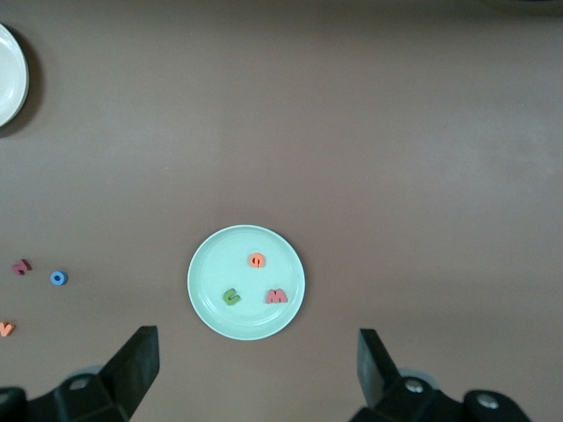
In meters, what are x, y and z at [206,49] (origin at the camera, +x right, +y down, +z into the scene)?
(-0.131, -0.275, 0.571)

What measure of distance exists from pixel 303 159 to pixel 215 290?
0.272 meters

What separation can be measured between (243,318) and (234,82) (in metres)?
0.407

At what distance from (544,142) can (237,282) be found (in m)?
0.567

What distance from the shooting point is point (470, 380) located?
23.31 inches

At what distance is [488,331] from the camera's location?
58.5cm

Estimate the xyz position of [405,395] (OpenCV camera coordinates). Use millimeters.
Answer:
(36, 54, 100)

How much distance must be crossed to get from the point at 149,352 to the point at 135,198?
0.503 m

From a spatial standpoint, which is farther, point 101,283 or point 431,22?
point 101,283

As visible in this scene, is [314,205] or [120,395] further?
[314,205]

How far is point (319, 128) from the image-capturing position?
0.572 metres

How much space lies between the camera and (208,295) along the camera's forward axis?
0.593 meters

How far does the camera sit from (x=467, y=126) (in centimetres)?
56.3

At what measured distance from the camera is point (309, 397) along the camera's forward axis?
0.606 meters

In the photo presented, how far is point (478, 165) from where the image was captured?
56.6 centimetres

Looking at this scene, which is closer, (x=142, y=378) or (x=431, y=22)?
(x=142, y=378)

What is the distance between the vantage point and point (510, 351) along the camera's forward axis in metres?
0.586
